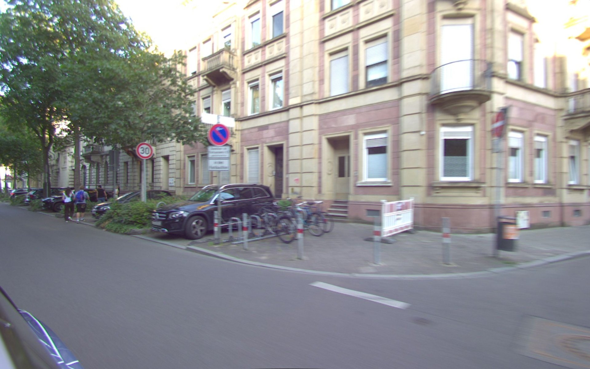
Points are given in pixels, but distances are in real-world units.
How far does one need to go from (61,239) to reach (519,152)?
15911mm

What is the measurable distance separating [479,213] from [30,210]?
28417 mm

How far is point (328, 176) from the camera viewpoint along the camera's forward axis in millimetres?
13316

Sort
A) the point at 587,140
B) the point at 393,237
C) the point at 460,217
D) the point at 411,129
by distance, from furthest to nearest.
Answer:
the point at 587,140 > the point at 411,129 > the point at 460,217 > the point at 393,237

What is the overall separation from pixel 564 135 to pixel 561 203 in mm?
2610

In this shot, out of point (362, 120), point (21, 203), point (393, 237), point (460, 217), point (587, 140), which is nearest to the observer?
point (393, 237)

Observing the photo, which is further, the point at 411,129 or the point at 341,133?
the point at 341,133

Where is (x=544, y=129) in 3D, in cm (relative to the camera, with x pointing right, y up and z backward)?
(968, 200, -1165)

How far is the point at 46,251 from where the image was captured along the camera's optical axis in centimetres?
758

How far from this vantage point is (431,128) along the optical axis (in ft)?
33.6

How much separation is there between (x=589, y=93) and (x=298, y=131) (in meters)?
11.2

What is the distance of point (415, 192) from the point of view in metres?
10.4

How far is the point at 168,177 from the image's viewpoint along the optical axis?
23418 millimetres

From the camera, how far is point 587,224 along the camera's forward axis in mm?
12536

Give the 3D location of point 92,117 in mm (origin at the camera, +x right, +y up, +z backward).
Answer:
(-6801, 2208, -10522)

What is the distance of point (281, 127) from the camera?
48.6 ft

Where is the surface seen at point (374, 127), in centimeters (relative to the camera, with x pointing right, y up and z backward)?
(316, 207, -1160)

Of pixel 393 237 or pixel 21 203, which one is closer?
pixel 393 237

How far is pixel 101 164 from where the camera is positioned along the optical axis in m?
32.0

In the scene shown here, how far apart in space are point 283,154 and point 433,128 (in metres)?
7.55

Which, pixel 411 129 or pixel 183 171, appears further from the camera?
pixel 183 171

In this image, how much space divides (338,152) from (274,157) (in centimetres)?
383

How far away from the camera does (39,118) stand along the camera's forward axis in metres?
19.6
